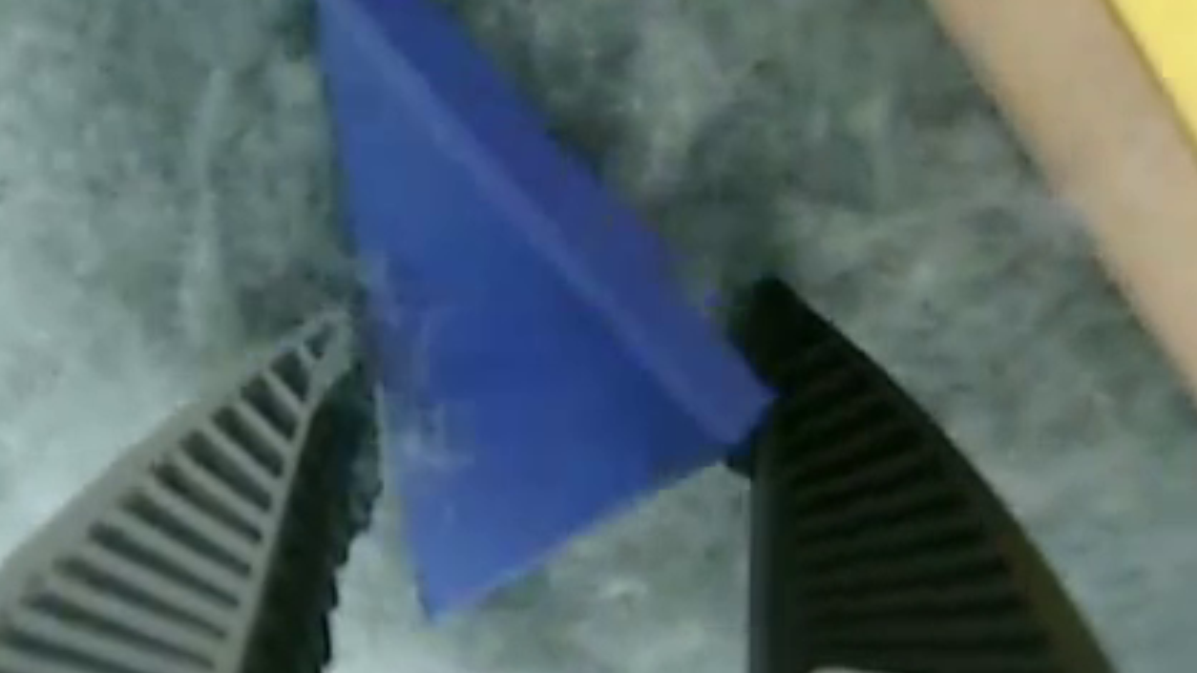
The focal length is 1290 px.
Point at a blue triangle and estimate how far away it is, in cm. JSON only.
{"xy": [556, 385], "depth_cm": 10.7}
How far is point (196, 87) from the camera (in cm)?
10.5
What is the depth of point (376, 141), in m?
0.10
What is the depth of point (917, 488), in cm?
9.7
